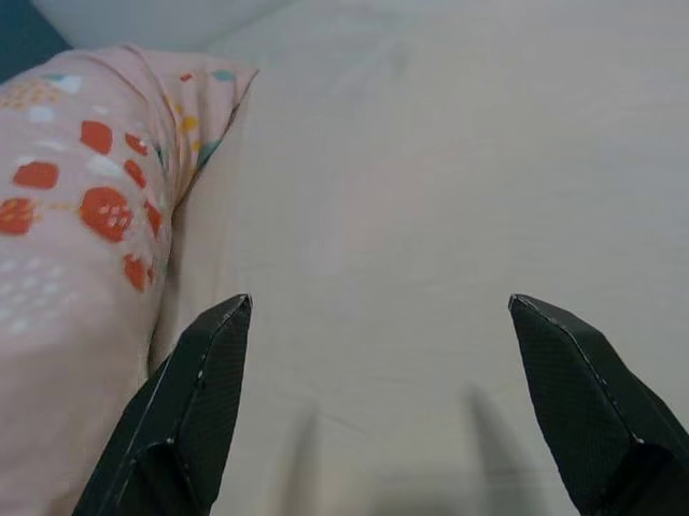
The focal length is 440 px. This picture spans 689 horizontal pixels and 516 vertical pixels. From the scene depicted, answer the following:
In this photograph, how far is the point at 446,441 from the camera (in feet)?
0.558

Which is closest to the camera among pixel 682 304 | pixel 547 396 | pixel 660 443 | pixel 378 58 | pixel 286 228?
pixel 660 443

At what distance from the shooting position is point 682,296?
160 mm

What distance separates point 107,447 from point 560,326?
3.32 inches

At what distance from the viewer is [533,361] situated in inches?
3.91

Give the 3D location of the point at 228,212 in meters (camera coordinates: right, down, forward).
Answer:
(-0.098, -0.033, 0.364)

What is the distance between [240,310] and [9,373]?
17.6 cm

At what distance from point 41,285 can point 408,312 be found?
20.6 centimetres

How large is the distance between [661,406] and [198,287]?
0.942 feet

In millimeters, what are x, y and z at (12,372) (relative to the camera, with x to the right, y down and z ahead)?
(-160, 58, 207)

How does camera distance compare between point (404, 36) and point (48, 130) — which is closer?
point (48, 130)

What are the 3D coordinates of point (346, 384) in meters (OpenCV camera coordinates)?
(0.000, 0.063, 0.205)

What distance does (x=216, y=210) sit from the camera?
1.231 feet

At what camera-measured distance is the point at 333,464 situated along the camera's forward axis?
18.7cm

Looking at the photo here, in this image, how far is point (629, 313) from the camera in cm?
16.4

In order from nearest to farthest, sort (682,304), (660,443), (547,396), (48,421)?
(660,443), (547,396), (682,304), (48,421)

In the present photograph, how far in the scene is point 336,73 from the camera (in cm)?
47.0

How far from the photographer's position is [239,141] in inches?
18.05

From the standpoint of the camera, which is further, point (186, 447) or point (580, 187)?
point (580, 187)

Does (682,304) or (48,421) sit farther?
(48,421)

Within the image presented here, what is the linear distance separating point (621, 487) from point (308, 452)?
5.81 inches

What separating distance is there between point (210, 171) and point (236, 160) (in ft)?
0.103

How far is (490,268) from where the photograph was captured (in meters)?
0.208
